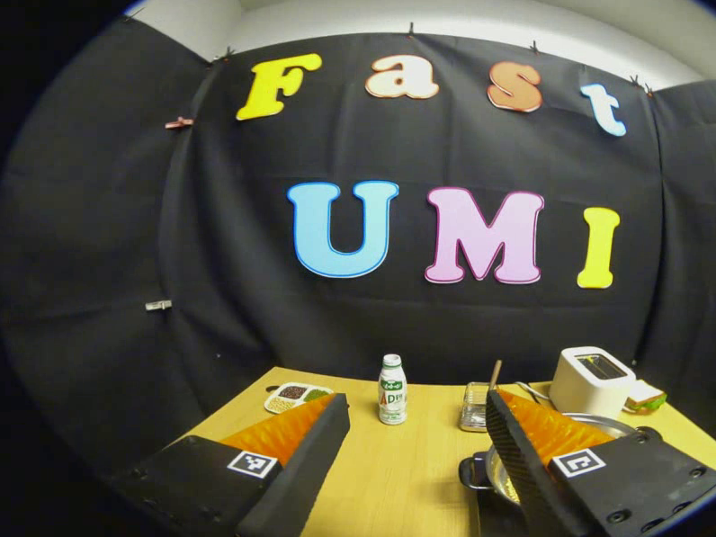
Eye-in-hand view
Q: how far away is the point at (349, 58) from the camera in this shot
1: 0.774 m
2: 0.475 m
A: 1
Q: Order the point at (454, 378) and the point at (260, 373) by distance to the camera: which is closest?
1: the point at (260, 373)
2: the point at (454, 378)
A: 2
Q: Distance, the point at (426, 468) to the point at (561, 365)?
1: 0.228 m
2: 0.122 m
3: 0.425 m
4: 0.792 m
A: 3
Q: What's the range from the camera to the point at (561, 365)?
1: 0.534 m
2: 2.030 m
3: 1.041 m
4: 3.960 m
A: 1
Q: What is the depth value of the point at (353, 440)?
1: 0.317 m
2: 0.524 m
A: 2
